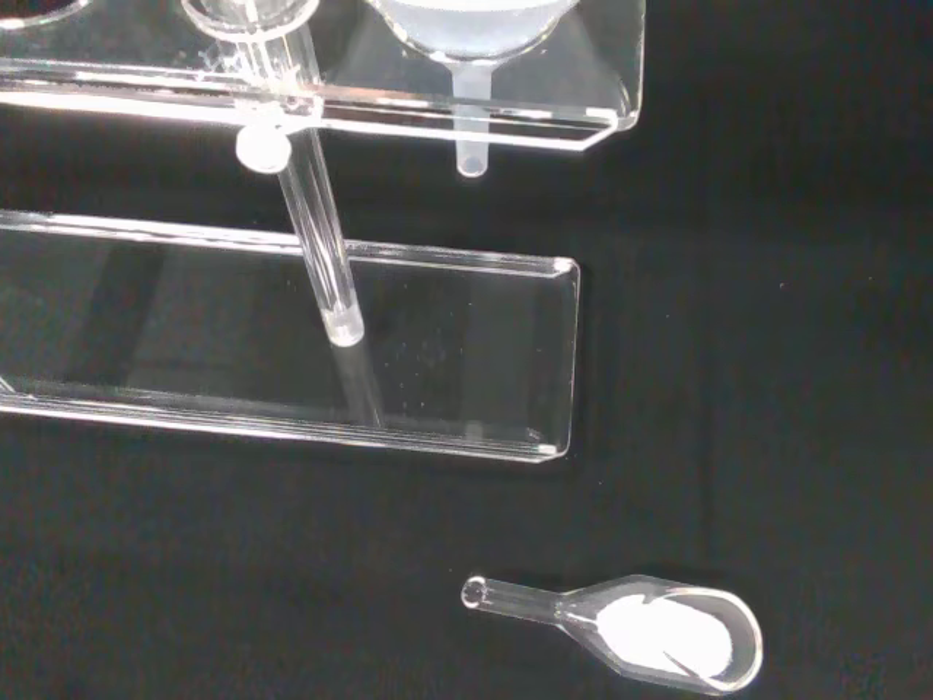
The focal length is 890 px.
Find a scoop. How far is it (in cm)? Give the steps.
Position in the image: (665, 633)
Edges: (462, 590), (761, 652)
Span in pixels = sqrt((761 - 462)**2 + (652 - 590)**2) = 305 px
Actual span ~ 10.8 cm
Depth = focal length * actual span / span in pixels = 890 * 10.8 / 305 = 31.5 cm
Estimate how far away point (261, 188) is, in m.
0.426
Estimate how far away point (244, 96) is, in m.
0.212
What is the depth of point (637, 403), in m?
0.371
